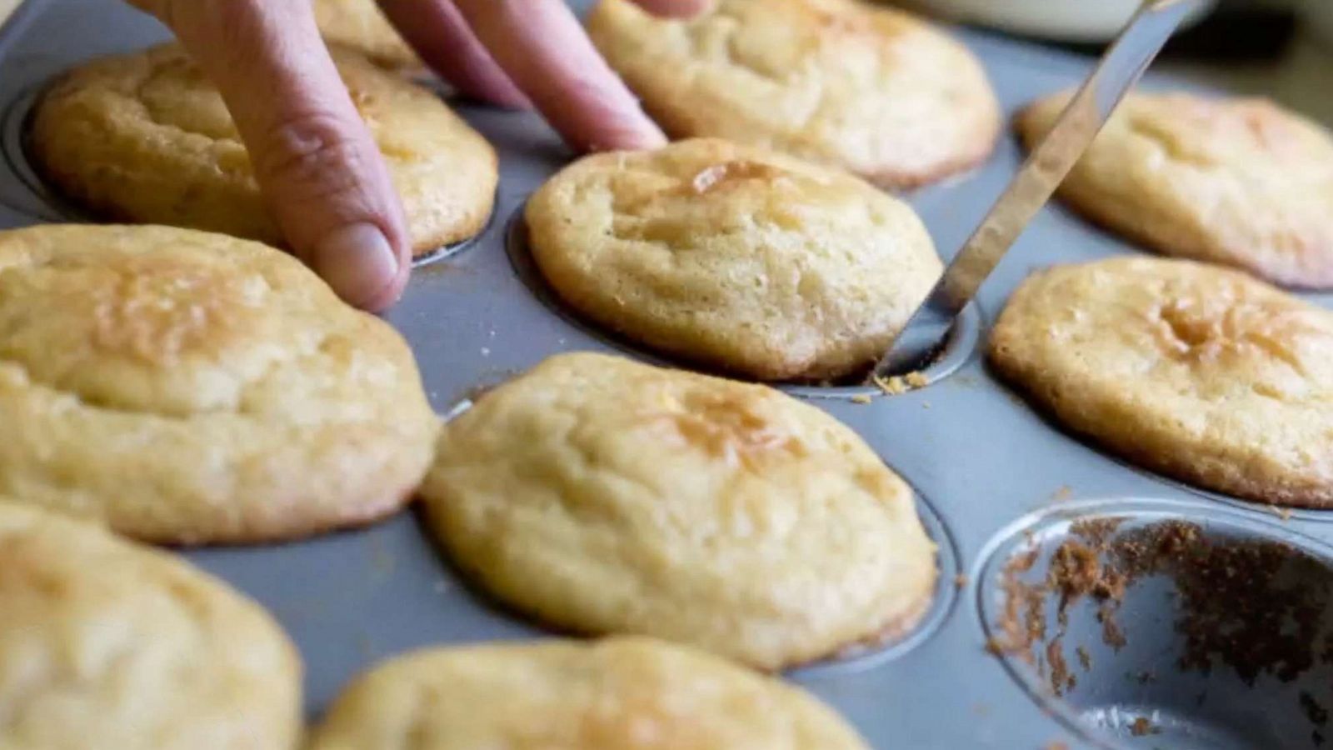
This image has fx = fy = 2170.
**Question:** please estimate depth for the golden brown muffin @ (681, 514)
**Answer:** It's about 12.3 inches away.

